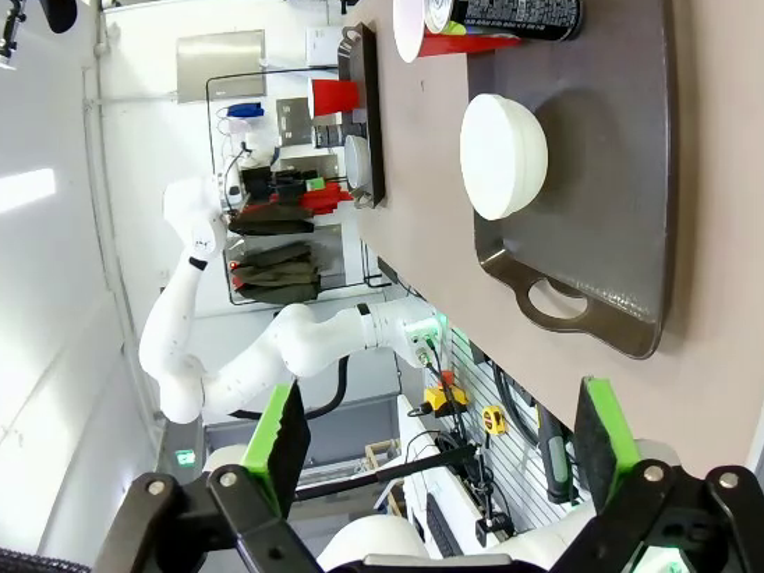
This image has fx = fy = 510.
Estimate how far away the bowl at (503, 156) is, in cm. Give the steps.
Physical size ≈ 10.1 cm
Edge pixels: (503, 98), (503, 218)
Size in pixels = 218 − 98 = 120 px
Distance = focal length × physical size ÷ size in pixels = 510 × 10.1 ÷ 120 = 42.9 cm
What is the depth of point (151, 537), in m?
0.074
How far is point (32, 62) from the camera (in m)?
2.433
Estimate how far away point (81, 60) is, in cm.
324.6
